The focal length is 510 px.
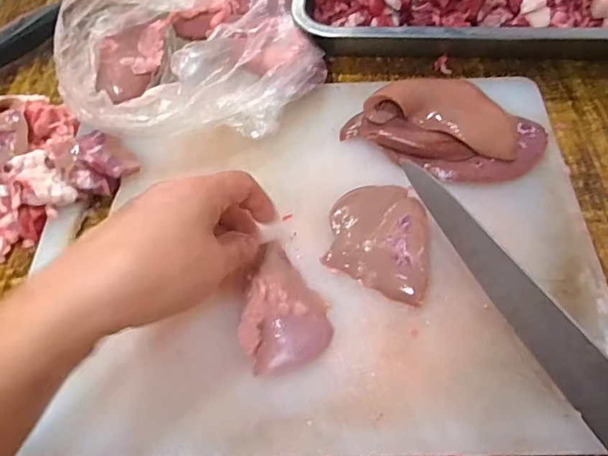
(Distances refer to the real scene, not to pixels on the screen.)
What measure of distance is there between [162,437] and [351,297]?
13.9 centimetres

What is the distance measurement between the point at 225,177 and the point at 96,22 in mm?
240

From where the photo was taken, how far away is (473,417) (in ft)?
0.99

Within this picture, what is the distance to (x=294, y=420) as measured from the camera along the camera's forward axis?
30.7 centimetres

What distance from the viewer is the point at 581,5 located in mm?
434

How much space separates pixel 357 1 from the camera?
1.444 feet

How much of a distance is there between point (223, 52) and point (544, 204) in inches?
10.38

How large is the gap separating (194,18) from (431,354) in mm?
377

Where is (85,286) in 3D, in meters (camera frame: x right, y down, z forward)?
(-0.094, 0.024, 0.228)

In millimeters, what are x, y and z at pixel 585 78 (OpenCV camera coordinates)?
(252, -134, 441)

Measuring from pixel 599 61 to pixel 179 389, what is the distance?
44.2cm

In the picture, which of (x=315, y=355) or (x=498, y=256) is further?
(x=315, y=355)

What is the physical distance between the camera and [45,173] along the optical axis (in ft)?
1.26

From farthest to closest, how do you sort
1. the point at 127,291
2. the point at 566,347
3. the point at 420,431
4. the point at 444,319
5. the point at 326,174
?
1. the point at 326,174
2. the point at 444,319
3. the point at 420,431
4. the point at 566,347
5. the point at 127,291

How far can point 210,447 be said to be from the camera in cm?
30.3

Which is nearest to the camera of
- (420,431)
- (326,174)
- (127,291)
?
(127,291)

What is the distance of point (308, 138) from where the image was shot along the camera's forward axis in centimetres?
41.5

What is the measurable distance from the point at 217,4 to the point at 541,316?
1.283 feet

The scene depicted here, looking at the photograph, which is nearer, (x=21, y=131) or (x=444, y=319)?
(x=444, y=319)

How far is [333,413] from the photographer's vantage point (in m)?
0.31

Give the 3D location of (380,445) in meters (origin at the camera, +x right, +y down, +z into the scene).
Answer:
(0.043, 0.121, 0.299)

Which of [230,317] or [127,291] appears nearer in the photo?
[127,291]

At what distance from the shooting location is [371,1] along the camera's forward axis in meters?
0.44
